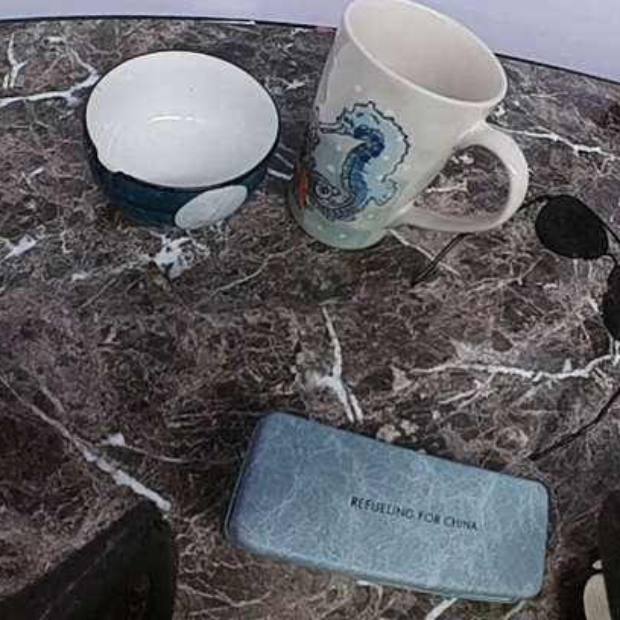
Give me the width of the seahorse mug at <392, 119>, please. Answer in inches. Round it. Approximately 5 in
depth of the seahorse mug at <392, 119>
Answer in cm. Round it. Approximately 24 cm
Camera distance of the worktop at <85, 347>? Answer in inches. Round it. Approximately 9 in
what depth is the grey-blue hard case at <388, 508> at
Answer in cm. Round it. Approximately 22 cm
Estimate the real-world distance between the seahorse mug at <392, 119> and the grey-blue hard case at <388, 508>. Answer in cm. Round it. Approximately 18 cm
